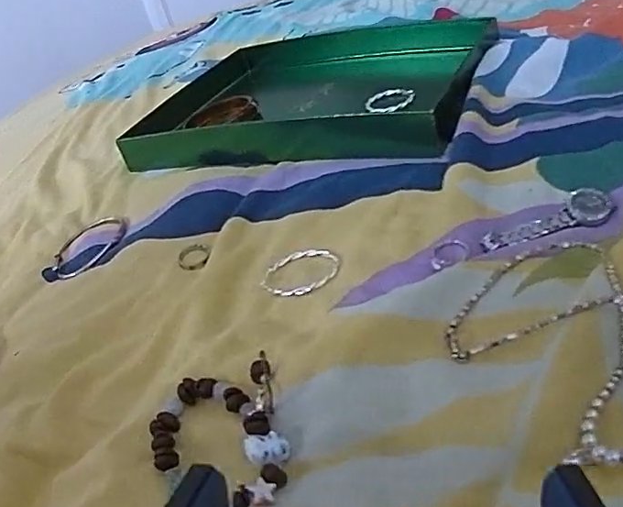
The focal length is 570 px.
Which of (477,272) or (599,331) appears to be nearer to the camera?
(599,331)

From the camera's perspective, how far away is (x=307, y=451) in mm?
200

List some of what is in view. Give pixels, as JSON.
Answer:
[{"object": "brown beaded bracelet", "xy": [220, 426]}]

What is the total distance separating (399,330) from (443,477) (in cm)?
7.0

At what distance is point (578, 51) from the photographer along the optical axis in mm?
387

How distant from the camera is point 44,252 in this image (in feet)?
1.45

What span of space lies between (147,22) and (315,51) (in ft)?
8.04

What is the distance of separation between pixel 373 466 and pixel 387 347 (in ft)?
0.17

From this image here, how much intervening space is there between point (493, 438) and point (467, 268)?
0.09 meters

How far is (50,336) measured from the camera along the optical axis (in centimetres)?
33.1

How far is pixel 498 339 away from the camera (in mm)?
205

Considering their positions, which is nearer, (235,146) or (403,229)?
(403,229)

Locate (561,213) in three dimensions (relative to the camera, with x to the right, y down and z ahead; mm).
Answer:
(127, -23, 268)

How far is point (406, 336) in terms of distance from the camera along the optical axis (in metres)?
0.22

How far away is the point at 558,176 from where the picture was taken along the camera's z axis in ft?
0.94

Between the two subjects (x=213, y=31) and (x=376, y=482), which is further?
(x=213, y=31)

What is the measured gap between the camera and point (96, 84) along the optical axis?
94.0cm

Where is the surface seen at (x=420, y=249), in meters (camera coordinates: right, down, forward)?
(0.054, -0.002, 0.276)
